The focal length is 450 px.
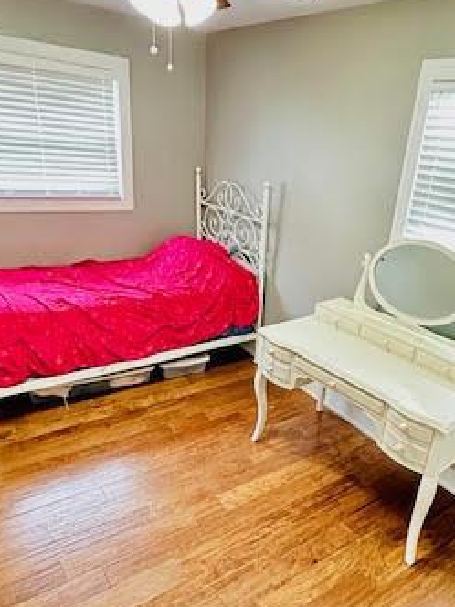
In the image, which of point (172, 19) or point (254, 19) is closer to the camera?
point (172, 19)

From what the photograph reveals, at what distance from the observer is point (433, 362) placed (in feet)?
6.31

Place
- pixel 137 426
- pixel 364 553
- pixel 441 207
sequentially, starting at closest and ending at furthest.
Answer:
pixel 364 553, pixel 441 207, pixel 137 426

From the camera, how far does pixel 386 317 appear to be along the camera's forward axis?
88.2 inches

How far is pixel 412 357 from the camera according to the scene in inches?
79.5

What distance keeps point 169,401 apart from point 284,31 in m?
2.40

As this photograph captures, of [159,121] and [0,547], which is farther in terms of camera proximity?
[159,121]

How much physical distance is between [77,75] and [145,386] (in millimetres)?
2133

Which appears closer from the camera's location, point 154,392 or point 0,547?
point 0,547

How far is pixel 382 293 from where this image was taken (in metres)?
2.30

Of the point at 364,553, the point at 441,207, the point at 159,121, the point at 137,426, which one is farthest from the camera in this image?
the point at 159,121

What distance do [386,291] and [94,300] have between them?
1.74 metres

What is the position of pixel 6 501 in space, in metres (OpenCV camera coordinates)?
(-0.99, 0.92, 2.10)

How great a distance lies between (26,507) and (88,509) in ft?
0.89

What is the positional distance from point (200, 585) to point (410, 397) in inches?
43.4

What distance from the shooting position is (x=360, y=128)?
2.51 metres

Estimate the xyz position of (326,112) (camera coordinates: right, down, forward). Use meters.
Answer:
(0.59, -1.08, 2.72)

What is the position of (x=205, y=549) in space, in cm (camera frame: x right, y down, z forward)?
(-9, 104, 182)

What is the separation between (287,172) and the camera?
304 cm

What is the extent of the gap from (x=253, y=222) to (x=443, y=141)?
154 centimetres

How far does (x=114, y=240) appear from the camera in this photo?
3772 millimetres

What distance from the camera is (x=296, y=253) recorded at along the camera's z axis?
303 cm

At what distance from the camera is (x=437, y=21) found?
2089 mm
